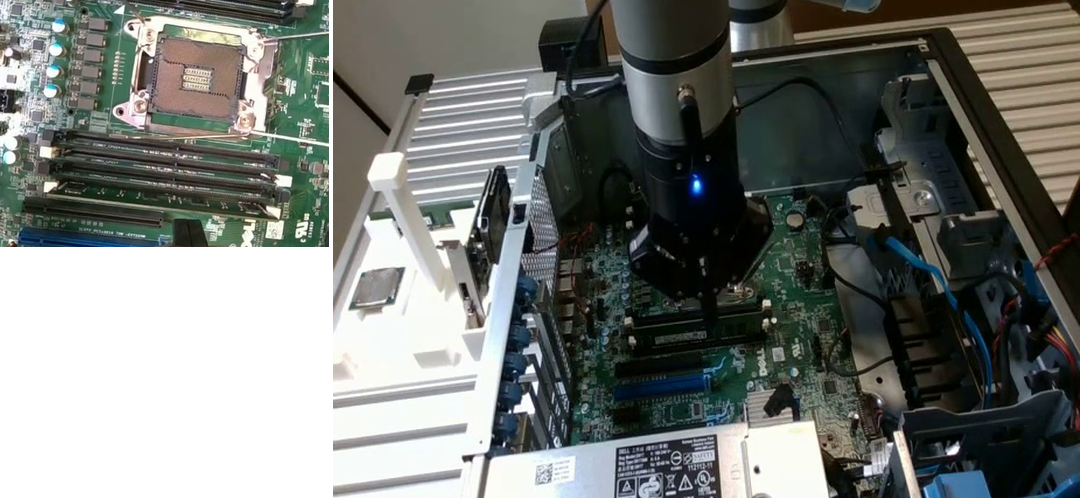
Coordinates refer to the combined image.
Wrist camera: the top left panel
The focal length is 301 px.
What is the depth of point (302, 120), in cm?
20.7
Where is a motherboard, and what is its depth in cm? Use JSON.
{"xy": [318, 74], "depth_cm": 20.7}
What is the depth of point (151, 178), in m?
0.20
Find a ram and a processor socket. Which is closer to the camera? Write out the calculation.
Ram: at (158, 200), depth ~ 18.2 cm
Processor socket: at (197, 75), depth ~ 20.3 cm
Comparison: 18.2 < 20.3
Closer to the camera: ram
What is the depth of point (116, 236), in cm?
20.3
